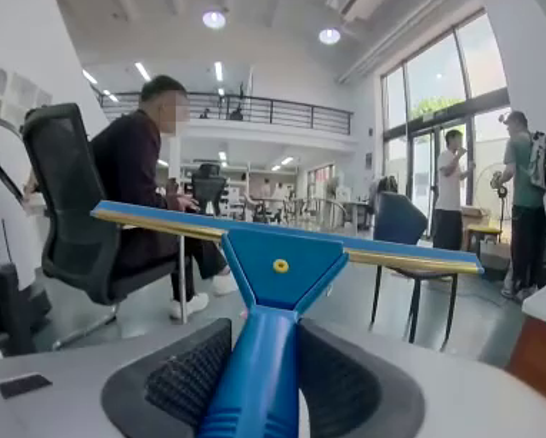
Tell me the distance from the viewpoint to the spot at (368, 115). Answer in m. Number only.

5.62

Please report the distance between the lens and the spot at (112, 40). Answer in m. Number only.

4.15

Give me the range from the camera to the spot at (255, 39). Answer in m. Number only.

5.22

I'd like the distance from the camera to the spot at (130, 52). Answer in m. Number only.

4.47

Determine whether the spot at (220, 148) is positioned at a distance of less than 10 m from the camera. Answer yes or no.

yes

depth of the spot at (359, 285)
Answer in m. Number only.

2.02

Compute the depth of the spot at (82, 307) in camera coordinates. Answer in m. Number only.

1.10

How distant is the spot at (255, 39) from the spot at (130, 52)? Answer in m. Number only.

3.63

